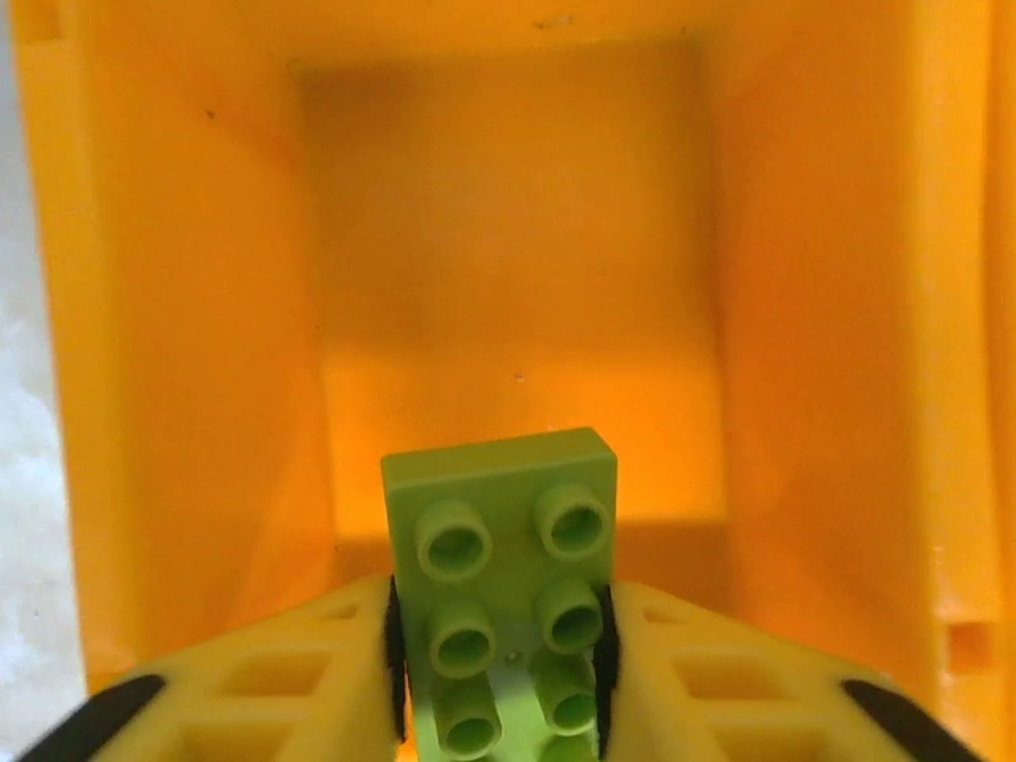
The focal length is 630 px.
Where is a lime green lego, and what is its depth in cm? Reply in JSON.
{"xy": [499, 524], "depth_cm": 8.5}
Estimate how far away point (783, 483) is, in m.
0.126
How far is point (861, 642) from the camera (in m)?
0.100
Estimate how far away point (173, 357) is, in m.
0.094
